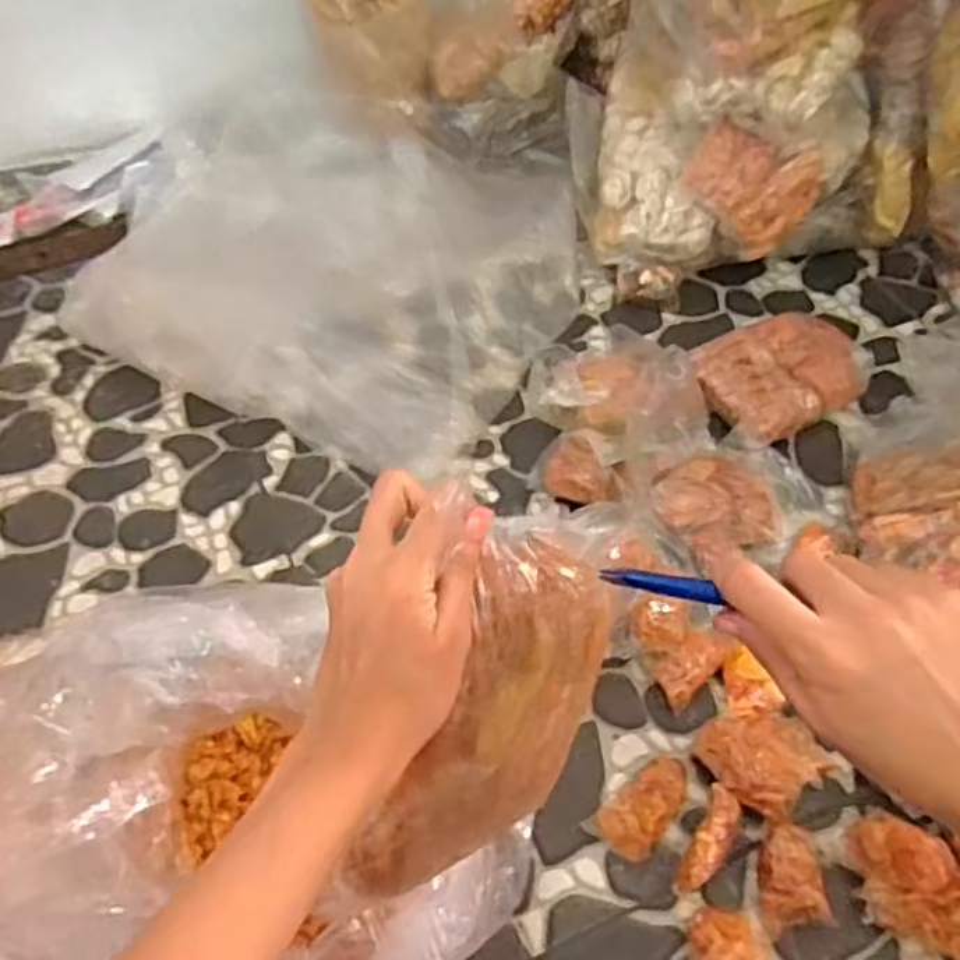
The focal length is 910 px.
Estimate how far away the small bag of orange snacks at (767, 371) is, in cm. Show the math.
Opposite edges: (707, 405), (854, 344)
True span ≈ 18.1 cm
Span in pixels = sqrt((854 - 707)^2 + (405 - 344)^2) = 159 px
Distance = focal length * true span / span in pixels = 910 * 18.1 / 159 = 103.6 cm
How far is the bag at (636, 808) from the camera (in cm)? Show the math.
Opposite edges: (685, 766), (608, 846)
True span ≈ 9.2 cm
Span in pixels = sqrt((685 - 608)^2 + (846 - 766)^2) = 111 px
Distance = focal length * true span / span in pixels = 910 * 9.2 / 111 = 75.4 cm
